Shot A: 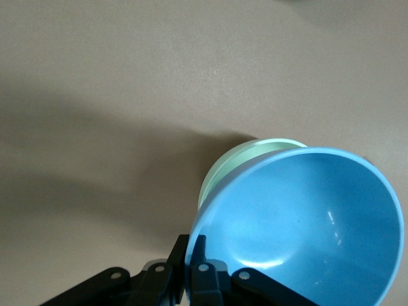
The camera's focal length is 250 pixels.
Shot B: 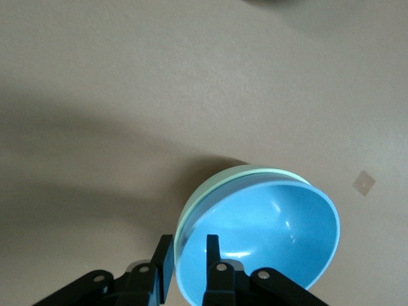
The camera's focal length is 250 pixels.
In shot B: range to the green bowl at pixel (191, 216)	17.5 centimeters
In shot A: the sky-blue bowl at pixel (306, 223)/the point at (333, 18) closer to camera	the sky-blue bowl at pixel (306, 223)
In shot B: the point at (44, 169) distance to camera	19.9 centimeters
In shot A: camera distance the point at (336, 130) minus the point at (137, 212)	4.0 centimeters
